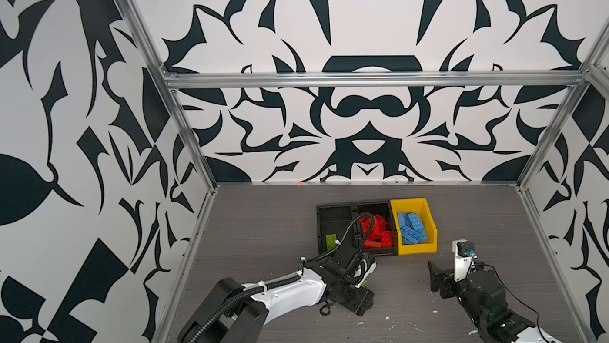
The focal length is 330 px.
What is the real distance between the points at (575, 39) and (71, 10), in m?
1.198
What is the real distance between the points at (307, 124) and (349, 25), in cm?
33.6
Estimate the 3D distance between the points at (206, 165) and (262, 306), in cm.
89.1
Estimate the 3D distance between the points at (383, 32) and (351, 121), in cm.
28.7
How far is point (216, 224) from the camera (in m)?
1.199
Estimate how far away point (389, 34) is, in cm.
88.0
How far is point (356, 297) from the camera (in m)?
0.813
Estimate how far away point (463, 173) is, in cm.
127.3
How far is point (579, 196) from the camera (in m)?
0.992
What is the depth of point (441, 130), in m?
1.116
